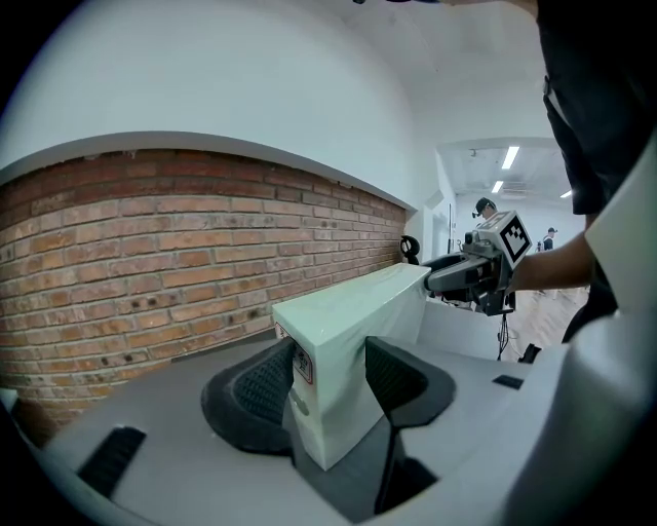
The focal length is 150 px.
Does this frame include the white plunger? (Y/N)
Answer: N
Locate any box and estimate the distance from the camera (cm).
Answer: x=349, y=340, 9 cm
